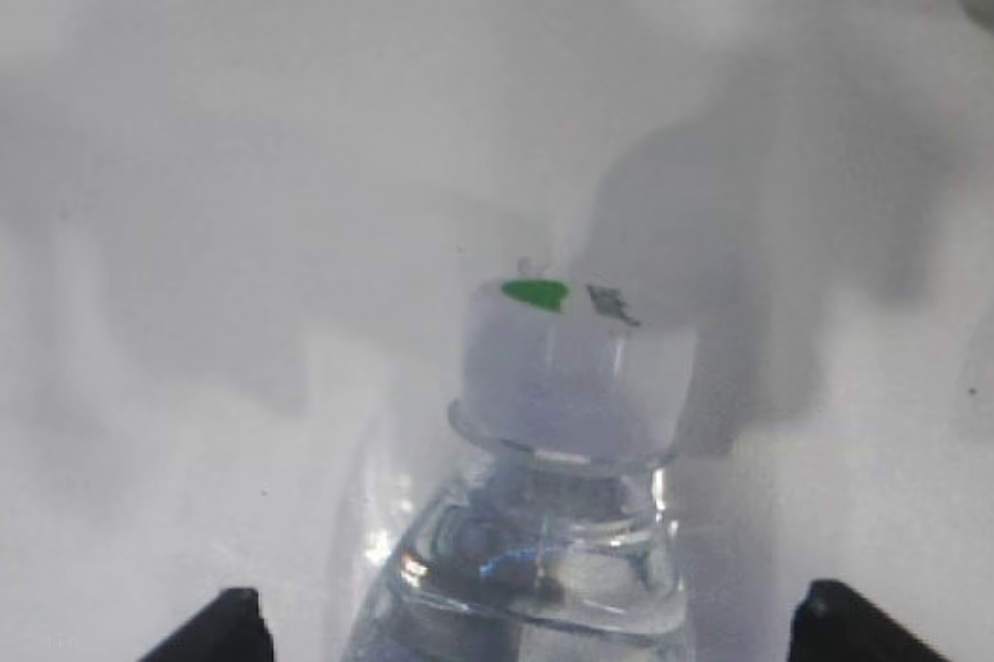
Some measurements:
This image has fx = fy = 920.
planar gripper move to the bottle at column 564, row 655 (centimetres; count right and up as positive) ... (+0.7, -2.6)
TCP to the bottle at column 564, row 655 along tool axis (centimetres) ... 2.4
